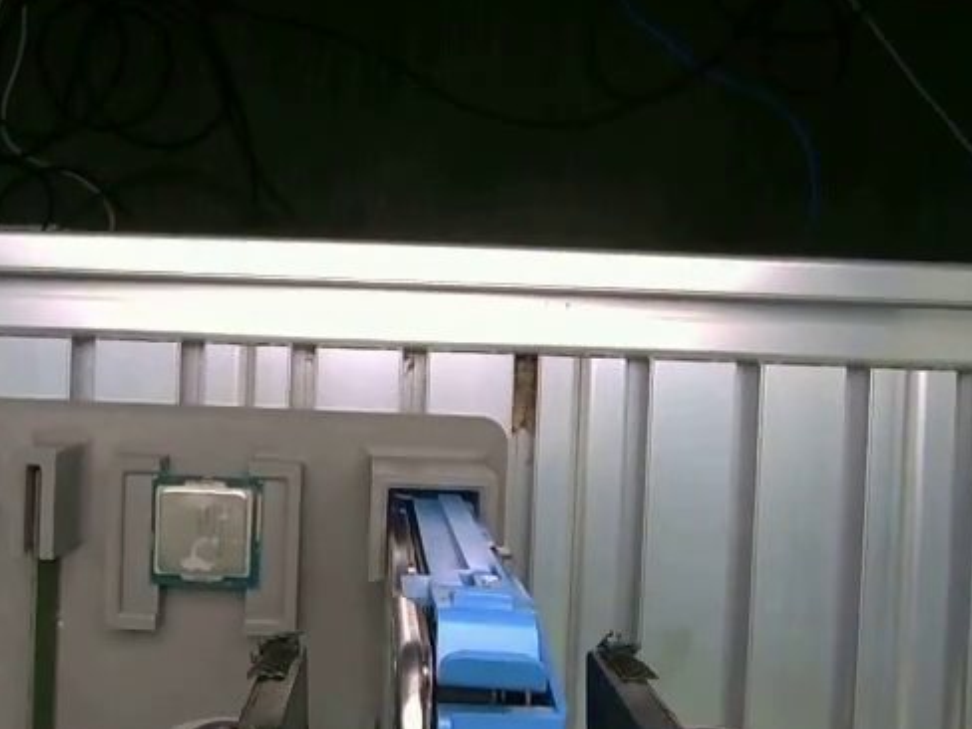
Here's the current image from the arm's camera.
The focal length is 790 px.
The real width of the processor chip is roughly 3.5cm.
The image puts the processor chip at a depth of 26.1cm.
